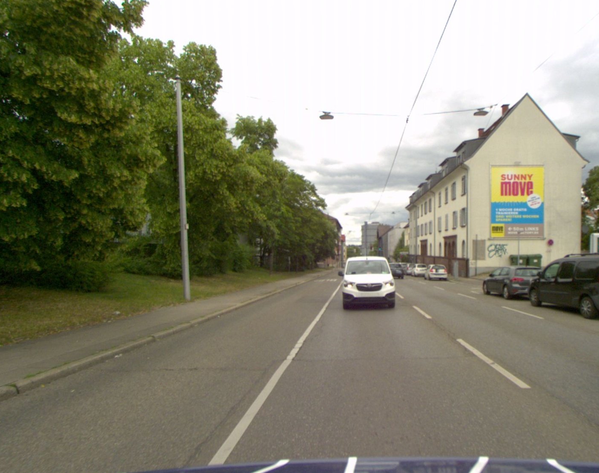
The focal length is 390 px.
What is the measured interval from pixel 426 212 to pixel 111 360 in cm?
5488

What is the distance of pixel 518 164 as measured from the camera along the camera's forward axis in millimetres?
33181

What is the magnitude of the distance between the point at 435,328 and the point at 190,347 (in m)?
5.37

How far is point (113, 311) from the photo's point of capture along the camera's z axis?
39.1ft

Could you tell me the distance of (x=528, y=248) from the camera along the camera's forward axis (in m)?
32.9

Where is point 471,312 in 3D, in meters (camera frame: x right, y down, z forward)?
(5.20, 2.25, 10.81)

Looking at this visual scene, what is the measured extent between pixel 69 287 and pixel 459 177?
34846 mm

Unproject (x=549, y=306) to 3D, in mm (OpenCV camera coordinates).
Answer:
(8766, 2426, 12242)

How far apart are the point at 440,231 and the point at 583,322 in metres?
39.0

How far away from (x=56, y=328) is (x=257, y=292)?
11.8 meters

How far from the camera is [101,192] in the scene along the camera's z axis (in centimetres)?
895

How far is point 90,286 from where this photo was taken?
14.3 meters

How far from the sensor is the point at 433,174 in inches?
2073

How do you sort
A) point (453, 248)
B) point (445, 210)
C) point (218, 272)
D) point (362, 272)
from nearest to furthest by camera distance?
1. point (362, 272)
2. point (218, 272)
3. point (453, 248)
4. point (445, 210)

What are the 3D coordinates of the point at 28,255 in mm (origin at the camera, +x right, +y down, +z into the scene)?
(-6699, 524, 10930)

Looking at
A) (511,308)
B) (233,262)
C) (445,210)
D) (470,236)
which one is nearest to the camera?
(511,308)

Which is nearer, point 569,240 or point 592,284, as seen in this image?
point 592,284

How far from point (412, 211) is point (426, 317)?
2566 inches

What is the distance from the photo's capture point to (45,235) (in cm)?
950

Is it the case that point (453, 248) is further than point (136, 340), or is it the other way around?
point (453, 248)

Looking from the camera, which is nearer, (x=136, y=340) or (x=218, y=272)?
(x=136, y=340)

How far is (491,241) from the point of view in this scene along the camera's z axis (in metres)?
33.5

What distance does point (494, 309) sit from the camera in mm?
11553
